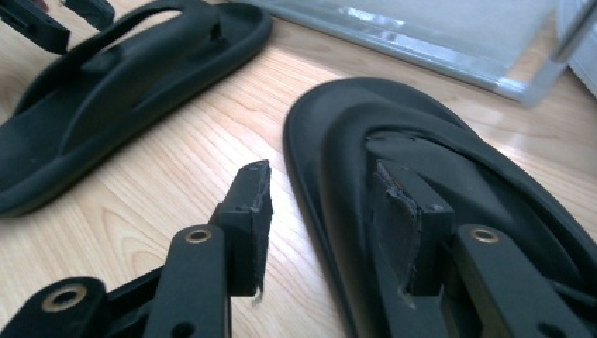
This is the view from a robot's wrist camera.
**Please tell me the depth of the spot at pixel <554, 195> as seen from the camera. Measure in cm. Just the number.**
17.1

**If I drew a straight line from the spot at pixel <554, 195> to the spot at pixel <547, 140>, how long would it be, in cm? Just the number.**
4.1

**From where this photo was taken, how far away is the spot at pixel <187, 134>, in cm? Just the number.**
24.1

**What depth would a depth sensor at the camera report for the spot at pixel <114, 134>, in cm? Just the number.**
22.3

